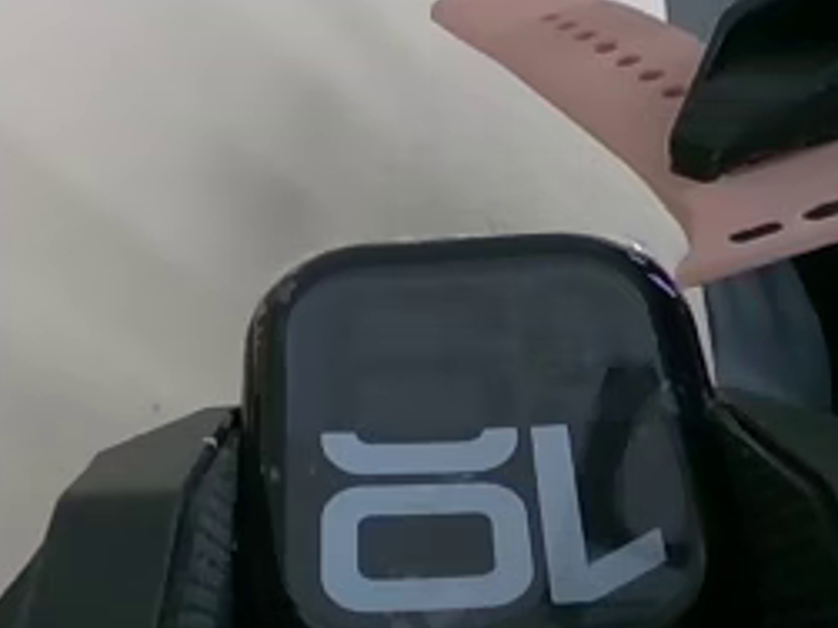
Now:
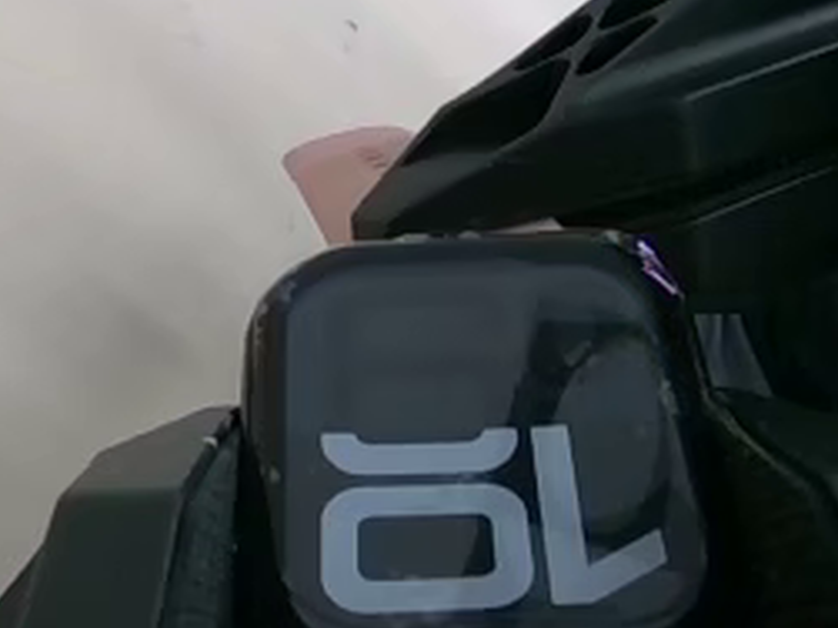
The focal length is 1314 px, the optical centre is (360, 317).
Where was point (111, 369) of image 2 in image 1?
[190, 136]
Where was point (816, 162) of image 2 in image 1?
moved
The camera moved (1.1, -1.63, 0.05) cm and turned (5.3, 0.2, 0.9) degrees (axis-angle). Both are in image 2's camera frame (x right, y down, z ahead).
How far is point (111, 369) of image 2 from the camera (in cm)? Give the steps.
In image 1: (190, 136)
Lens distortion: small
Without the rotation = (190, 136) rotated by (-5.3, -0.2, -0.9) degrees = (185, 261)
Shift in y = 261 − 369 = -108 px
Pixels from centre = 261 − 317 = -56 px
Depth = (focal length × move down − pixels from centre × move ahead) / shift = (1314 × (-1.63) − (-56) × 0.05) / (-108) = (-2141.82 − (-2.8)) / (-108) = -2139.02 / (-108) = 19.8 cm
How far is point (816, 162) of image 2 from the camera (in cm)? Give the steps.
In image 1: it moved, so can't triangulate
Depth by eye ≈ 12.6 cm
